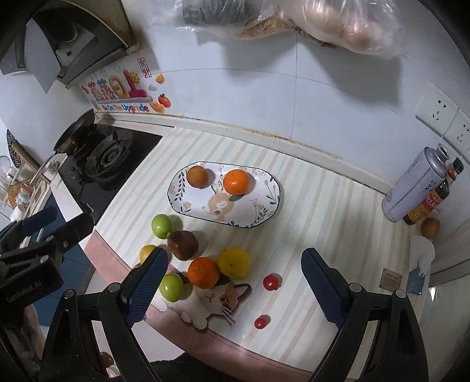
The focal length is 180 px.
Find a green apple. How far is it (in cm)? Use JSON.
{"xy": [161, 225], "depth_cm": 36.3}
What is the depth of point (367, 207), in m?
0.362
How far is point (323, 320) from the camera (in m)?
0.265
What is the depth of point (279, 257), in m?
0.345
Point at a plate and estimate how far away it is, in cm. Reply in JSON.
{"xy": [266, 212], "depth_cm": 38.2}
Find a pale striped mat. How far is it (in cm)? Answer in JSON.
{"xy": [332, 212], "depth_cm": 37.3}
